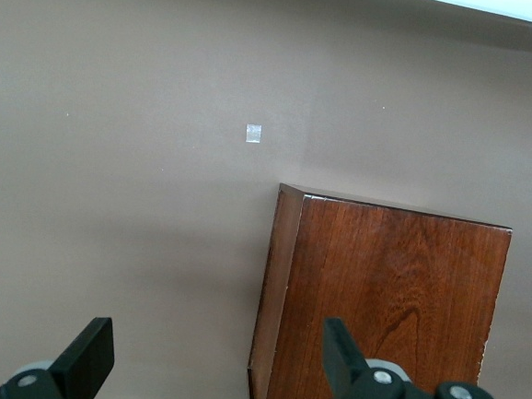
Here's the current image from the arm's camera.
Measured against the claw, the wooden box at (386, 299) lies right.
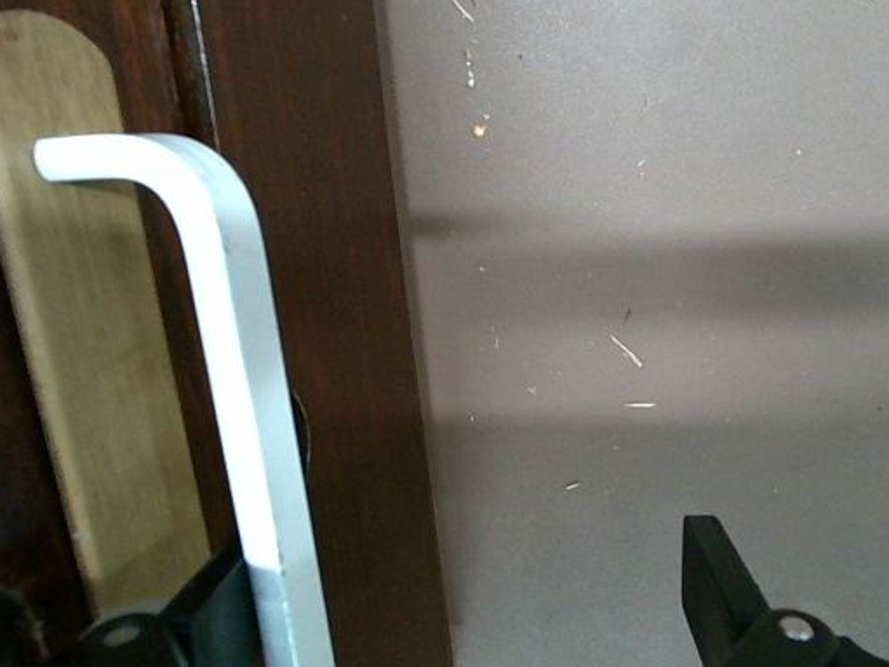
Measured against the claw, the handle at (242, 375) lies left.
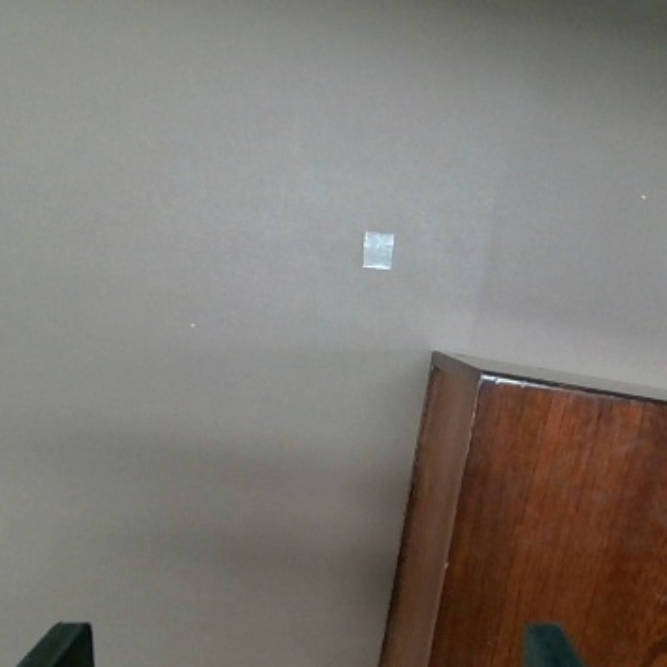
Measured against the claw, the box at (650, 586) lies right.
